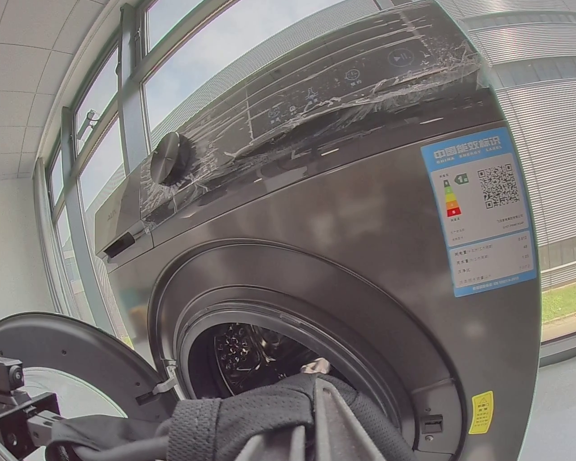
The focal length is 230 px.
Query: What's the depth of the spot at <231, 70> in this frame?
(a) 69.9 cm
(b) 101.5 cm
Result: (b)
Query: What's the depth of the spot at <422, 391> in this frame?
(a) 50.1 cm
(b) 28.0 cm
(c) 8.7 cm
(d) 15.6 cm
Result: (d)
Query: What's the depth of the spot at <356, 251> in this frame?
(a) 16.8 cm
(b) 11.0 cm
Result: (a)
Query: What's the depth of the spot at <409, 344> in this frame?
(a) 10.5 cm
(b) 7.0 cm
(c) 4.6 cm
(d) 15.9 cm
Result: (d)
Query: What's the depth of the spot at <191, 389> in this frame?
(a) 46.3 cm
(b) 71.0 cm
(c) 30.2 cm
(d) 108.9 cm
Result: (c)
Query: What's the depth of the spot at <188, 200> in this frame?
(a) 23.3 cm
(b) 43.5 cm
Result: (a)
